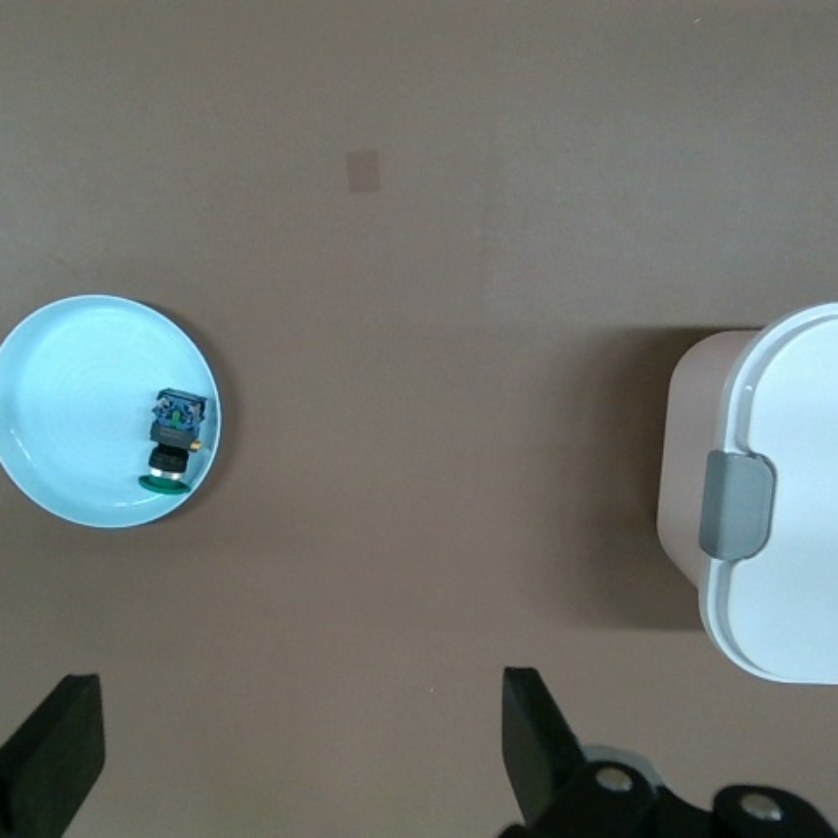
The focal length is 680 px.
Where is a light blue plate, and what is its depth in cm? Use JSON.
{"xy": [77, 374], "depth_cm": 53.9}
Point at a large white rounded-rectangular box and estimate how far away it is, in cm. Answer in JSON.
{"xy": [781, 498], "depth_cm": 38.9}
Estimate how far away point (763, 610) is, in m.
0.401
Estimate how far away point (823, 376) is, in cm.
37.7
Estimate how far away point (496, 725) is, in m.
0.590
